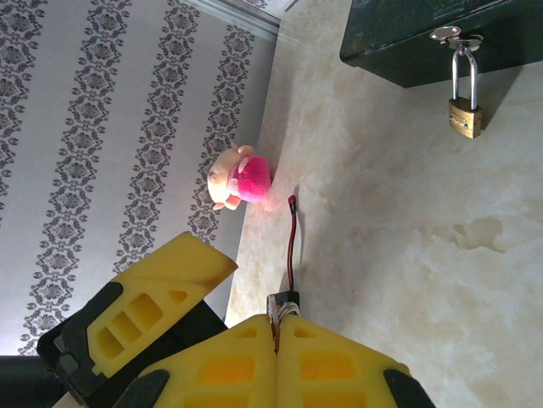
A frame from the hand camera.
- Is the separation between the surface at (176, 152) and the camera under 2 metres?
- Yes.
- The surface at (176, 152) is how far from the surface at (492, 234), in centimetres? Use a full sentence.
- The Euclidean distance from the surface at (492, 234) to the surface at (176, 152) measures 62.1 centimetres.
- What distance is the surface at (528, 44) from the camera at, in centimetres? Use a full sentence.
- Measured from the camera, the surface at (528, 44) is 22.8 centimetres away.
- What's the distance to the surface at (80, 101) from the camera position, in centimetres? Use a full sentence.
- The camera sees the surface at (80, 101) at a depth of 64.3 centimetres.
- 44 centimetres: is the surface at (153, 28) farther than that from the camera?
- Yes.
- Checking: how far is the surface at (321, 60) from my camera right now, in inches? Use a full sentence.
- The estimated depth of the surface at (321, 60) from the camera is 21.5 inches.
